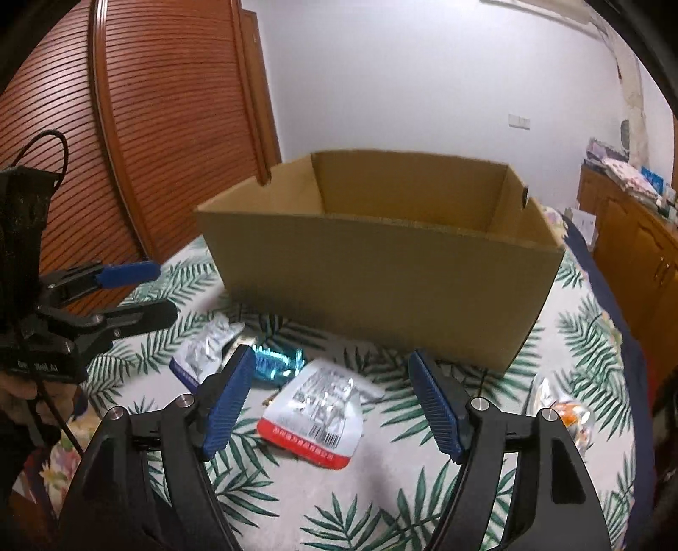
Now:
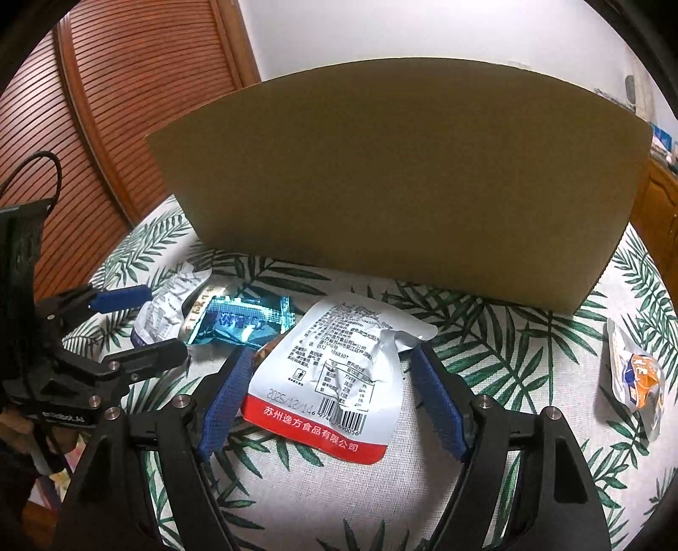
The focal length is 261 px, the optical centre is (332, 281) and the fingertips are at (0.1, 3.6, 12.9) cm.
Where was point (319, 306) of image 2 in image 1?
[313, 364]
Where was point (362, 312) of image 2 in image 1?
[338, 375]
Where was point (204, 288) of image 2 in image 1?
[238, 337]
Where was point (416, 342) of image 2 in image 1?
[372, 398]
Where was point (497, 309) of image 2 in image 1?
[444, 366]
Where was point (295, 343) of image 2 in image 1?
[297, 389]
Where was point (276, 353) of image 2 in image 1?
[285, 393]
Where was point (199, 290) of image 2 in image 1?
[234, 338]
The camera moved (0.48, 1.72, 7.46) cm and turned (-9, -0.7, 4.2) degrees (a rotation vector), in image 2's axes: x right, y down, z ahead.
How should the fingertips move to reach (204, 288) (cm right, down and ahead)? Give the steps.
Same point in image 1: (238, 337)
Lens distortion: too large to triangulate
Depth by eye ≈ 16.8 cm
Right of the camera ≈ -9.0 cm
Down from the camera ≈ 0.5 cm
Offset = (right, down, depth) - fingertips = (-9.0, 0.5, 16.8) - (0.1, 3.6, 12.9) = (-9.1, -3.1, 3.9) cm
Between the fingers? no
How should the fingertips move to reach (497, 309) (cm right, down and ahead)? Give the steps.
Same point in image 1: (444, 366)
Lens distortion: too large to triangulate
Depth by eye ≈ 12.8 cm
Right of the camera ≈ 9.5 cm
Down from the camera ≈ 1.6 cm
Offset = (right, down, depth) - fingertips = (9.5, 1.6, 12.8) - (0.1, 3.6, 12.9) = (9.4, -2.0, -0.1) cm
Between the fingers? no
